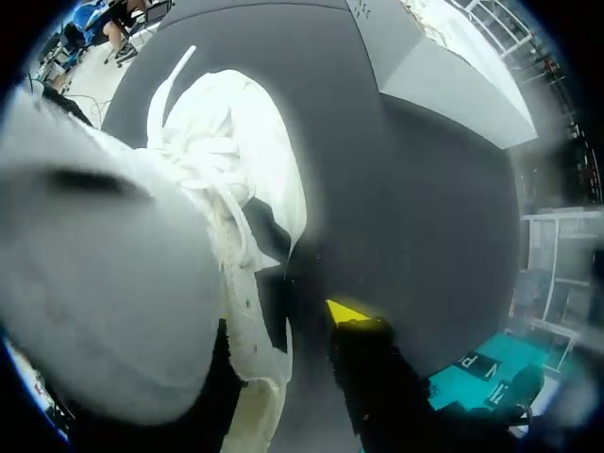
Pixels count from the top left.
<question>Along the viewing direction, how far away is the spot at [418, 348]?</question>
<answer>The camera is 0.172 m from the spot at [418, 348].</answer>
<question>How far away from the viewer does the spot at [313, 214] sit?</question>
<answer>0.164 m.</answer>
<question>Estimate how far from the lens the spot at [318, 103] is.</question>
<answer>Close to 0.165 m.</answer>
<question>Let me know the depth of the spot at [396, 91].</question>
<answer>The camera is 0.161 m from the spot at [396, 91].</answer>
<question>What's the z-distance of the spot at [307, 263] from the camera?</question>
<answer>0.163 m from the camera.</answer>
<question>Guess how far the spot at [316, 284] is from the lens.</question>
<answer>Roughly 0.163 m.</answer>
